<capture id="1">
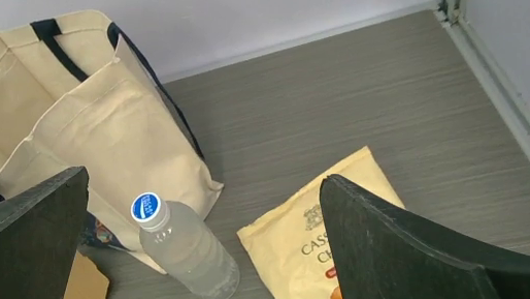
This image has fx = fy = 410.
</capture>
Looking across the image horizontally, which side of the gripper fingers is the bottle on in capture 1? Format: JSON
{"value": "left"}
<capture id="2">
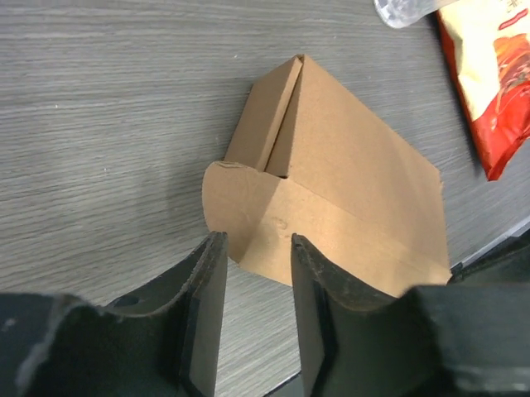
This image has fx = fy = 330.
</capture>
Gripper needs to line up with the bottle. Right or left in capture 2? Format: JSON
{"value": "right"}
